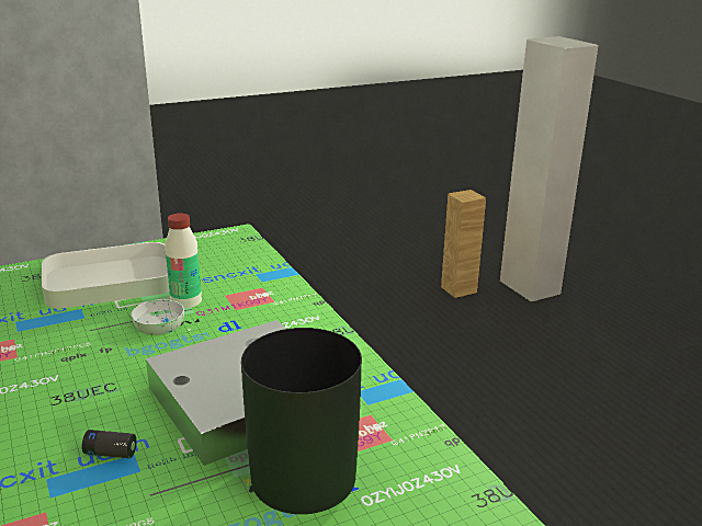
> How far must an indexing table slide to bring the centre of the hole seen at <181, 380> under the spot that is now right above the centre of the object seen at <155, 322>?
21.4 centimeters
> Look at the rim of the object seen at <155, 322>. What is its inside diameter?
6.9 centimeters
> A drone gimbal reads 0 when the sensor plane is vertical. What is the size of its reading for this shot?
25 degrees
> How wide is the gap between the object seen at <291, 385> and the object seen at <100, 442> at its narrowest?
13.0 centimeters
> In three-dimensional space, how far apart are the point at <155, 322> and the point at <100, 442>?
28.1 centimeters
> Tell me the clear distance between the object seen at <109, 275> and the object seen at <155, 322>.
5.5 centimeters
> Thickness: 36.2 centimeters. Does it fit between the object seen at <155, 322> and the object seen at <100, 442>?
no
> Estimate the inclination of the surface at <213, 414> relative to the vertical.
90 degrees
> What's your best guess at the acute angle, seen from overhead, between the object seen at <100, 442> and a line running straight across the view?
7 degrees
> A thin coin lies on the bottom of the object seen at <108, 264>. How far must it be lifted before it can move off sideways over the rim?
2.5 centimeters
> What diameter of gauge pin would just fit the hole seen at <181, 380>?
1.9 centimeters
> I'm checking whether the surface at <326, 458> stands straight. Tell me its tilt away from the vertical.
1 degree
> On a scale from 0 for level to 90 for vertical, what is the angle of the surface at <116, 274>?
0 degrees
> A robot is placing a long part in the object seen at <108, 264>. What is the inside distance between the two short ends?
18.6 centimeters
